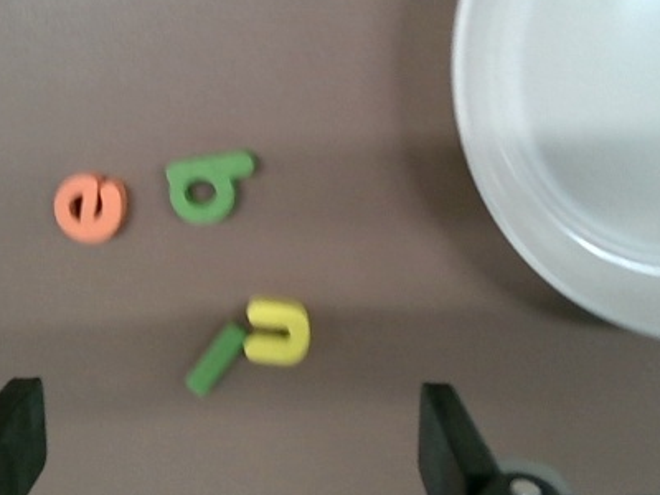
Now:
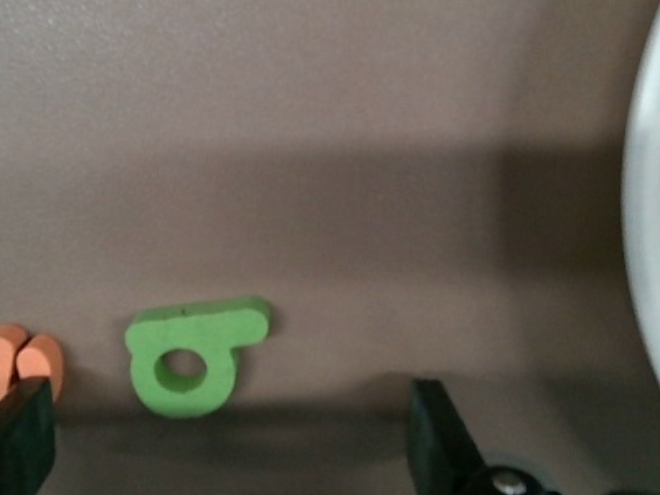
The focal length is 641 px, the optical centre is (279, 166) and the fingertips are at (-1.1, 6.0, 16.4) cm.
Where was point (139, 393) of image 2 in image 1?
[175, 208]
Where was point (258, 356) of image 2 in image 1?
[248, 187]
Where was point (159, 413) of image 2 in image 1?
[187, 221]
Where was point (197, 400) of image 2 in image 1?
[210, 212]
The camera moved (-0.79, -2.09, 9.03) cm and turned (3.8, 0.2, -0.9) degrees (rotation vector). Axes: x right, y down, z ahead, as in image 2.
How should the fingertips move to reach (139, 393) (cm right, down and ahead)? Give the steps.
Same point in image 1: (175, 208)
Lens distortion: small
Corrected for the turn = (175, 208) rotated by (-3.8, -0.2, 0.9) degrees = (171, 249)
Disparity in y = 249 - 393 = -144 px
Pixels from centre = 249 - 166 = 83 px
Depth = (focal length × move down - pixels from centre × move ahead) / disparity = (641 × (-2.09) - 83 × 9.03) / (-144) = (-1339.69 - 749.49) / (-144) = -2089.18 / (-144) = 14.5 cm
Right of the camera = (x - centre x) × depth / focal length = (139 - 279) × 14.5 / 641 = -3.2 cm
Down from the camera = (y - centre y) × depth / focal length = (393 - 166) × 14.5 / 641 = 5.1 cm
Offset = (right, down, depth) - fingertips = (-3.2, 5.1, 14.5) - (-1.1, 6.0, 16.4) = (-2.1, -0.9, -1.9) cm
Between the fingers? maybe
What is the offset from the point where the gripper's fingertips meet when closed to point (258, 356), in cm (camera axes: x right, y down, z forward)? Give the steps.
Same point in image 1: (248, 187)
Lens distortion: small
Corrected for the turn = (248, 187) rotated by (-3.8, -0.2, 0.9) degrees = (245, 229)
Disparity in y = 229 - 356 = -127 px
Pixels from centre = 229 - 166 = 63 px
Depth = (focal length × move down - pixels from centre × move ahead) / disparity = (641 × (-2.09) - 63 × 9.03) / (-127) = (-1339.69 - 568.89) / (-127) = -1908.58 / (-127) = 15.0 cm
Right of the camera = (x - centre x) × depth / focal length = (258 - 279) × 15.0 / 641 = -0.5 cm
Down from the camera = (y - centre y) × depth / focal length = (356 - 166) × 15.0 / 641 = 4.4 cm
Offset = (right, down, depth) - fingertips = (-0.5, 4.4, 15.0) - (-1.1, 6.0, 16.4) = (0.6, -1.6, -1.4) cm
Between the fingers? maybe
